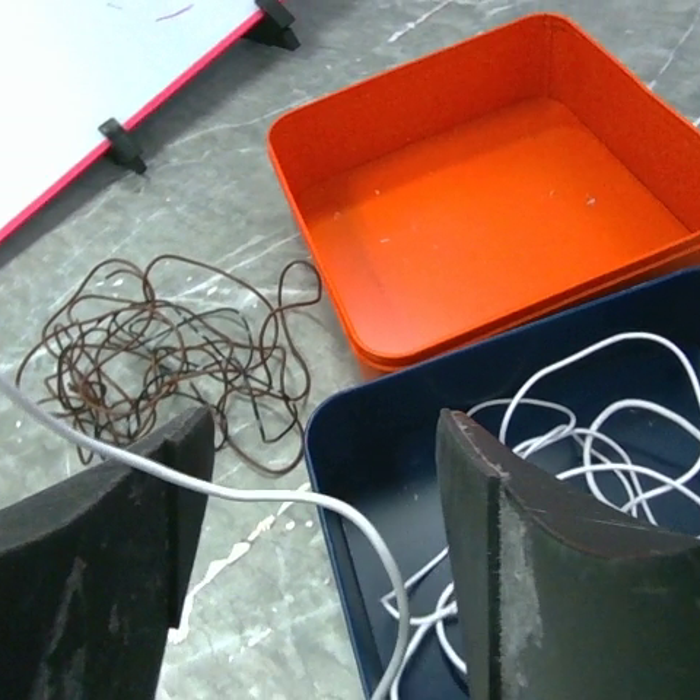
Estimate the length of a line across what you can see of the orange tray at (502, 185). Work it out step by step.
Real span: about 19.8 cm
Edge pixels: (317, 262), (684, 119)
Span in the image = sqrt((684 - 317)^2 + (262 - 119)^2) = 394 px
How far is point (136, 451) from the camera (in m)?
0.11
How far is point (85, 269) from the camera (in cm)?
41.0
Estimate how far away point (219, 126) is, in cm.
46.3
